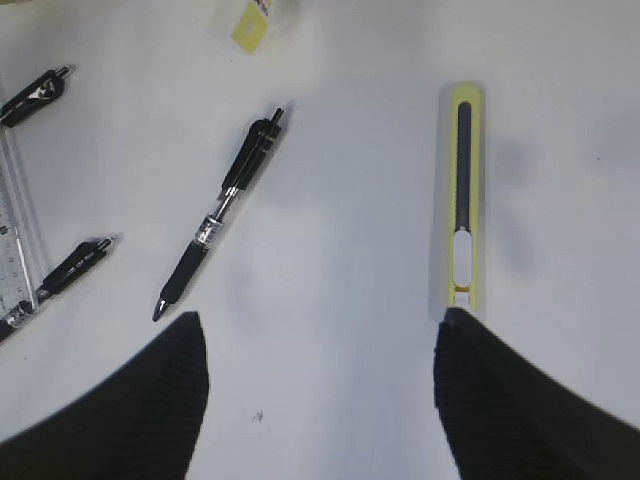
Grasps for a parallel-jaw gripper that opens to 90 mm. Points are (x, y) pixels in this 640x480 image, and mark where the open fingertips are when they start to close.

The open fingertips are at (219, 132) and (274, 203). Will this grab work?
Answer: Yes

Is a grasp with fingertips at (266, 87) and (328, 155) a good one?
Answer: No

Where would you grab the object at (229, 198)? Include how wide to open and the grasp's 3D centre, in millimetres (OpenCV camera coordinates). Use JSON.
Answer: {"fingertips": [[179, 200], [247, 256]], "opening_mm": 55, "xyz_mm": [-64, 4, 292]}

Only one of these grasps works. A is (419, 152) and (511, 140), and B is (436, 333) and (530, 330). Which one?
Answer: A

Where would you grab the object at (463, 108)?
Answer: [[404, 237], [526, 230]]

